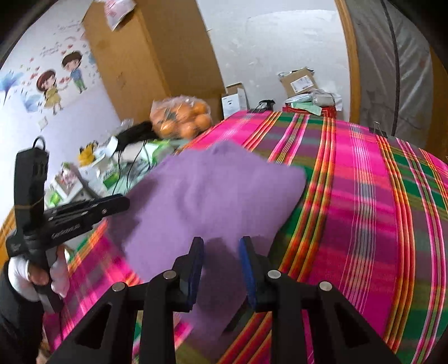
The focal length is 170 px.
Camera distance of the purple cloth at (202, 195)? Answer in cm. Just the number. 17.9
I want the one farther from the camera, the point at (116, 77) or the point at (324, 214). point at (116, 77)
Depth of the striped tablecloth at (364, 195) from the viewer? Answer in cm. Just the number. 15.9
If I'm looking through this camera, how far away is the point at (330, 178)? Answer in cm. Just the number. 19.5
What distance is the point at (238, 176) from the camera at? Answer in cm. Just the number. 18.8
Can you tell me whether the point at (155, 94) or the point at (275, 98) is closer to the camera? point at (155, 94)
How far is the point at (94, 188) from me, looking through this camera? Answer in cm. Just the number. 68.8
